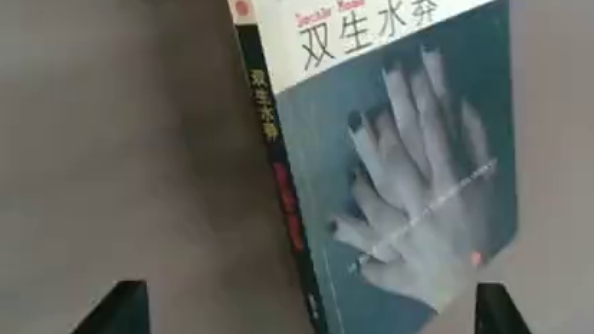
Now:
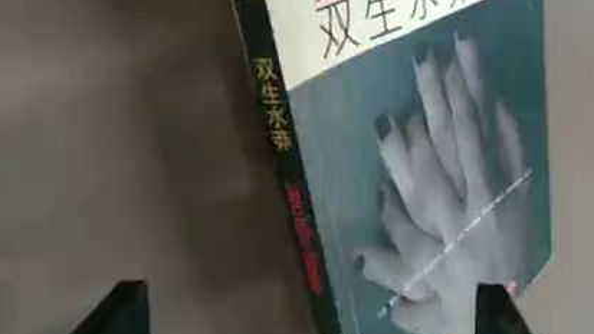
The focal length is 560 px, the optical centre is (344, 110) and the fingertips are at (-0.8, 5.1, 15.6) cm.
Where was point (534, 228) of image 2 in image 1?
[499, 208]
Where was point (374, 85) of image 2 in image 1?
[348, 90]
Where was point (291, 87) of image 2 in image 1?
[277, 92]
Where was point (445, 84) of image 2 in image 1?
[412, 88]
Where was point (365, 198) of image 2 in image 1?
[339, 177]
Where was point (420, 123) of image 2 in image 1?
[389, 119]
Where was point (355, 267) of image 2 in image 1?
[330, 229]
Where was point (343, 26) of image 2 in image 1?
[321, 44]
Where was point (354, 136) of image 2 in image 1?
[330, 129]
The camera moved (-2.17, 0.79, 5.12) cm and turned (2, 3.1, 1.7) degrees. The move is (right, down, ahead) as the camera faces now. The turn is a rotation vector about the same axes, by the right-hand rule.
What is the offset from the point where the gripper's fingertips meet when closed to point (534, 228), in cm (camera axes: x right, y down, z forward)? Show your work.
In image 1: (499, 208)
Lens distortion: small
Without the rotation = (499, 208) rotated by (-2, -3.1, -1.7) degrees = (471, 223)
Parallax in x = 471 - 534 = -63 px
Pixels from centre = 471 - 344 = 127 px
Depth = (focal length · move right - pixels from centre · move ahead) / parallax = (560 · (-2.17) - 127 · 5.12) / (-63) = (-1215.2 - 650.24) / (-63) = -1865.44 / (-63) = 29.6 cm
Right of the camera = (x - centre x) · depth / focal length = (534 - 344) · 29.6 / 560 = 10.0 cm
Down from the camera = (y - centre y) · depth / focal length = (228 - 110) · 29.6 / 560 = 6.2 cm
From the fingertips = (right, down, depth) - fingertips = (10.0, 6.2, 29.6) - (-0.8, 5.1, 15.6) = (10.8, 1.1, 14.0) cm
If I closed now, would that point be between the fingertips? no
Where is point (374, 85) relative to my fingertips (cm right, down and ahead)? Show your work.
In image 1: (348, 90)
Lens distortion: small
Without the rotation = (348, 90) rotated by (-2, -3.1, -1.7) degrees = (317, 110)
Parallax in x = 317 - 374 = -57 px
Pixels from centre = 317 - 344 = -27 px
Depth = (focal length · move right - pixels from centre · move ahead) / parallax = (560 · (-2.17) - (-27) · 5.12) / (-57) = (-1215.2 - (-138.24)) / (-57) = -1076.96 / (-57) = 18.9 cm
Right of the camera = (x - centre x) · depth / focal length = (374 - 344) · 18.9 / 560 = 1.0 cm
Down from the camera = (y - centre y) · depth / focal length = (85 - 110) · 18.9 / 560 = -0.8 cm
From the fingertips = (right, down, depth) - fingertips = (1.0, -0.8, 18.9) - (-0.8, 5.1, 15.6) = (1.8, -5.9, 3.3) cm
If I closed now, would that point be between the fingertips? no
